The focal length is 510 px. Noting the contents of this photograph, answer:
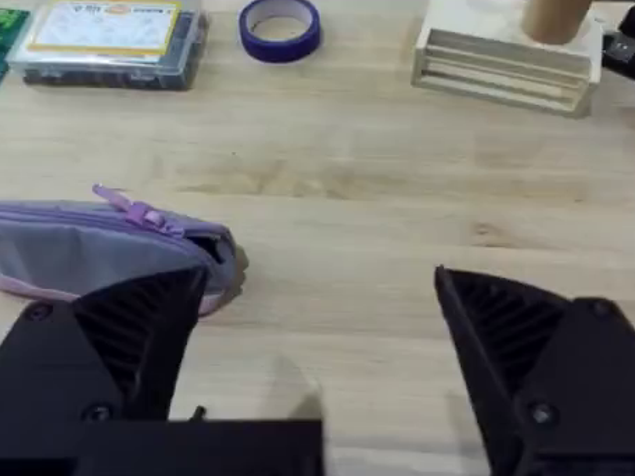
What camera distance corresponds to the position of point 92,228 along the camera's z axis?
0.38m

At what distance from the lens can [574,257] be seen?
18.24 inches

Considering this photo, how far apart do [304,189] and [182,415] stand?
234mm

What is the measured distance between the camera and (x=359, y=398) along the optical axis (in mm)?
410

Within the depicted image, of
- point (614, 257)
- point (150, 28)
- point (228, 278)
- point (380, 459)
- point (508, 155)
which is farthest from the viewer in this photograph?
point (150, 28)

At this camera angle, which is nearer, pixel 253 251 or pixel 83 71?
pixel 253 251

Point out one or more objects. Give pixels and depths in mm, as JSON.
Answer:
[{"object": "bag", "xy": [87, 244], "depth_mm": 384}]

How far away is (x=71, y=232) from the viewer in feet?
1.24

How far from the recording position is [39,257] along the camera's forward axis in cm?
40.1

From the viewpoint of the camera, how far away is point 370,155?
0.53 meters

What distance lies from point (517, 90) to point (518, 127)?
44 mm

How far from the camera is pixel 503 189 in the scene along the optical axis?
501mm

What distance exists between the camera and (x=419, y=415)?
403 mm

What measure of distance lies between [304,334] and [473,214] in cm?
19.8

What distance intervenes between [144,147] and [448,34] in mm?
343

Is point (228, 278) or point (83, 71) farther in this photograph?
point (83, 71)

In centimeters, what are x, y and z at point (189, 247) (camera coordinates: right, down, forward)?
(-9.6, 0.7, 38.1)

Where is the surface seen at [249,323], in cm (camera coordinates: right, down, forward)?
(-5.9, 7.4, 44.2)
